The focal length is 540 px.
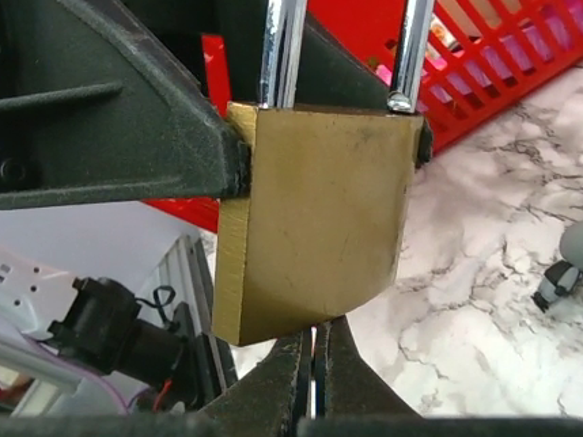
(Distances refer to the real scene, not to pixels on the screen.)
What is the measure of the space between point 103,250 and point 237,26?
730mm

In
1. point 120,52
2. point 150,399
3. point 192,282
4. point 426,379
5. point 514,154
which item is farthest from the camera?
point 192,282

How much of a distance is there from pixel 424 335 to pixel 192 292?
42.9cm

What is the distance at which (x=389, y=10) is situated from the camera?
338 mm

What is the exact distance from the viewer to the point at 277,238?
11.3 centimetres

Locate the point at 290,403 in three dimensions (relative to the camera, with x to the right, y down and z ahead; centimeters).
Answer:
(0.0, 2.9, 8.3)

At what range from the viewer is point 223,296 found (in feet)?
0.38

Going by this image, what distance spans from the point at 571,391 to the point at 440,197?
19.3 centimetres

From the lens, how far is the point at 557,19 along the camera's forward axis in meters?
0.34

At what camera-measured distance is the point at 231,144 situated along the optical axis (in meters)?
0.10

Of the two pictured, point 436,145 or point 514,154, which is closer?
point 514,154

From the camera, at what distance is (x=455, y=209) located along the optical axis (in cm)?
38.6

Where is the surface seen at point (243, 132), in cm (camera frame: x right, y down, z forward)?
(-0.9, -1.6, 10.3)

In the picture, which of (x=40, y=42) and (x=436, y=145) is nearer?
(x=40, y=42)

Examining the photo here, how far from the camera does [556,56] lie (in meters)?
0.35

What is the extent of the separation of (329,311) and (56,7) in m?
0.09

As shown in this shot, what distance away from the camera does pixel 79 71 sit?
124mm

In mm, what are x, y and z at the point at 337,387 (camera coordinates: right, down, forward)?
(8, 29, 88)

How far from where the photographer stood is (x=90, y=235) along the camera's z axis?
2.771 ft

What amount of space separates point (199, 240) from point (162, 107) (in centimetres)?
70.7

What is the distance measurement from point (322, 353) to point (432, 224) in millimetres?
306

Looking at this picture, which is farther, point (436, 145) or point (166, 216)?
point (166, 216)

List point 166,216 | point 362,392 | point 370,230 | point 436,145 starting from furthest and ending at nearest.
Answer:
point 166,216
point 436,145
point 370,230
point 362,392
